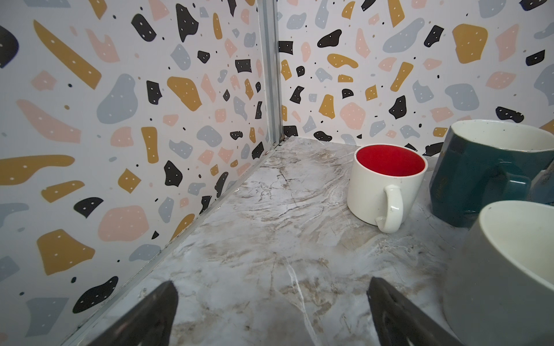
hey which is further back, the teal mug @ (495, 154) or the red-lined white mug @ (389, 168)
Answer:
red-lined white mug
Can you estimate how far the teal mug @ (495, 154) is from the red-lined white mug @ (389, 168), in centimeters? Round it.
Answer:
11
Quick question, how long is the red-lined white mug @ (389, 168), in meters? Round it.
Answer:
0.11
